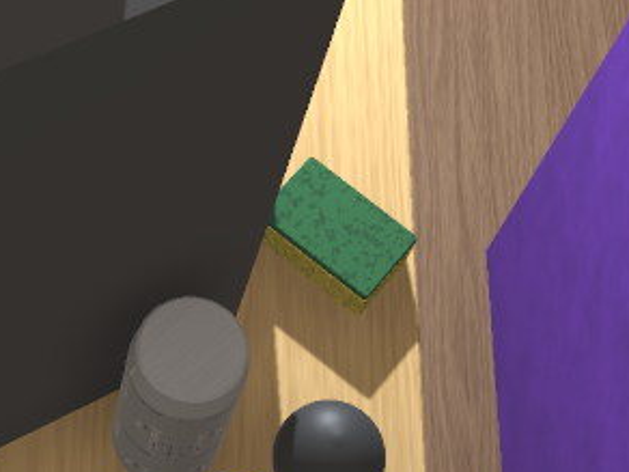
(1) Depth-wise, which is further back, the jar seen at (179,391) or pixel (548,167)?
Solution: pixel (548,167)
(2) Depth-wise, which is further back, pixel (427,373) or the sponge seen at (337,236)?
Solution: pixel (427,373)
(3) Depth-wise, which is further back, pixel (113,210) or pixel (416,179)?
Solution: pixel (416,179)
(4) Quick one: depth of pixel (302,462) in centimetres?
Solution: about 98.2 centimetres
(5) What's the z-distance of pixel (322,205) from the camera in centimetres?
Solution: about 108.6 centimetres
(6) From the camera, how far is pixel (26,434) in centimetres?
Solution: about 101.9 centimetres
